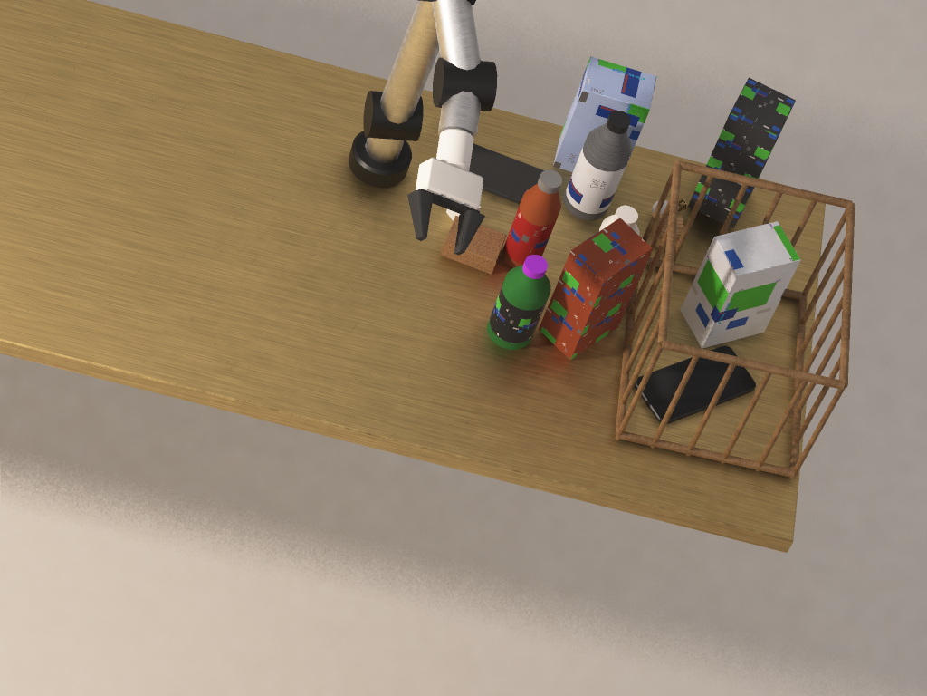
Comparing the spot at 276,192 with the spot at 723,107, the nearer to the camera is the spot at 276,192.
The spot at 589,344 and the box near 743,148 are thirty-four centimetres apart.
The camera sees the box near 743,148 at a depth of four hundred five centimetres.
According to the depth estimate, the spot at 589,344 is three hundred ninety-nine centimetres from the camera.
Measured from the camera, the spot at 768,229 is three hundred ninety-seven centimetres away.
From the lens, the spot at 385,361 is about three hundred ninety-one centimetres away.
